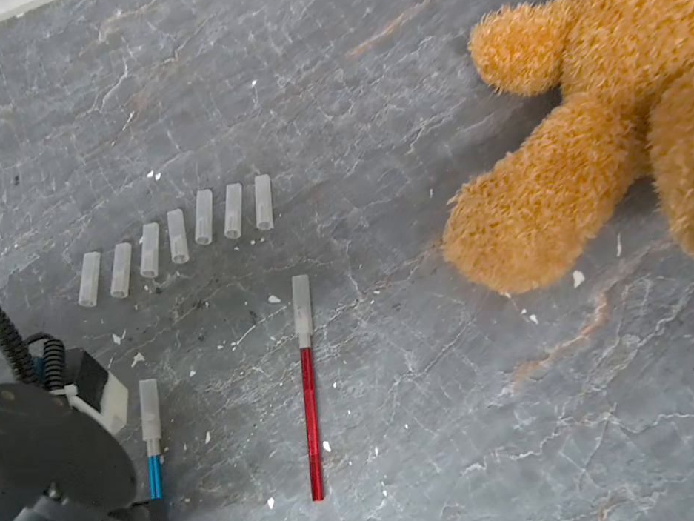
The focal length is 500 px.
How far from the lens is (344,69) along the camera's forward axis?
16.40 inches

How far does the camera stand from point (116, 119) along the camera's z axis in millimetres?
442

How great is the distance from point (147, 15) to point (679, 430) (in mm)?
517

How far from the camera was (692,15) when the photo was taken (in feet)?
0.923

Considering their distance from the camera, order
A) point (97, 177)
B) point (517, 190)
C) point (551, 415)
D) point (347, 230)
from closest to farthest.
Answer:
point (517, 190), point (551, 415), point (347, 230), point (97, 177)

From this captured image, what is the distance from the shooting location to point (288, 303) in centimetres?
35.8

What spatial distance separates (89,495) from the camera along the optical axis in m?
0.143

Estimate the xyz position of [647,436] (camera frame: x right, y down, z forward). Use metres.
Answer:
(0.180, 0.099, 0.289)

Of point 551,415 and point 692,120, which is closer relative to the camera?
point 692,120

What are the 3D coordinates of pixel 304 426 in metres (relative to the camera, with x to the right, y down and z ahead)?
(-0.029, 0.105, 0.326)

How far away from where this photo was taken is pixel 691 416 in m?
0.290

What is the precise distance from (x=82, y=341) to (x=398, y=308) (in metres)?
0.241

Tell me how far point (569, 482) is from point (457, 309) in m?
0.120

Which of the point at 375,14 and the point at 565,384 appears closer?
the point at 565,384

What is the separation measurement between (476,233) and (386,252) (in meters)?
0.086

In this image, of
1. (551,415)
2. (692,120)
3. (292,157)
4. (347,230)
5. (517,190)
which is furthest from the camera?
(292,157)

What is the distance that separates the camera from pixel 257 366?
0.346 m

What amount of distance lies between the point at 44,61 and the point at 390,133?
33.5cm

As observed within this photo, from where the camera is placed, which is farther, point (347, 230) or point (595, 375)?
point (347, 230)

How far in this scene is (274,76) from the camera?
42.7cm

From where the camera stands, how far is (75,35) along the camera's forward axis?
483 mm

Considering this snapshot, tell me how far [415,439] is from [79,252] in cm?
29.8

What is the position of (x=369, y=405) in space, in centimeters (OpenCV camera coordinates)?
(1.4, 9.1, 32.3)
